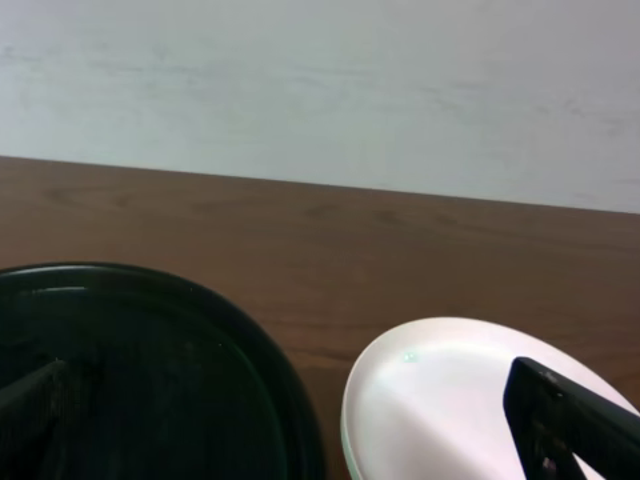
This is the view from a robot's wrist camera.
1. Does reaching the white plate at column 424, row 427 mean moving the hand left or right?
right
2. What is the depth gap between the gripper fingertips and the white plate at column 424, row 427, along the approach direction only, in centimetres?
roughly 13.5 centimetres
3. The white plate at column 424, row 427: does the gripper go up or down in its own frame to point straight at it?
down
